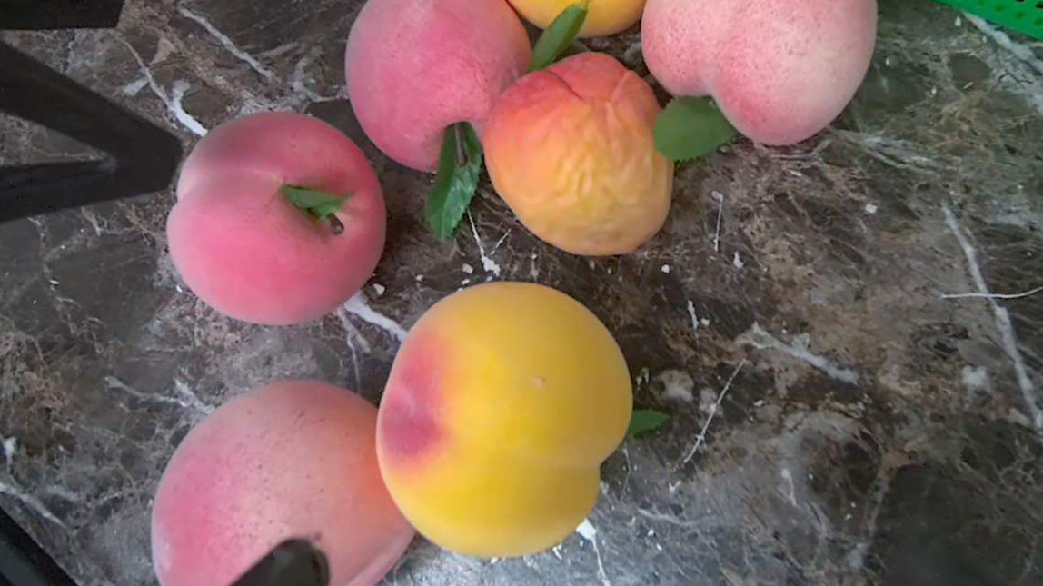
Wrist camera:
1. Ranking the objects by how close they appear to the image's bottom edge, closest first, does the rounded pink peach at (x=434, y=39) rank above the yellow peach at (x=507, y=399)?
No.
2. To drag a selection box from the center of the rounded pink peach at (x=434, y=39) to the center of the yellow peach at (x=507, y=399) in top-origin pixel coordinates, would the y displacement be positive or negative?
Positive.
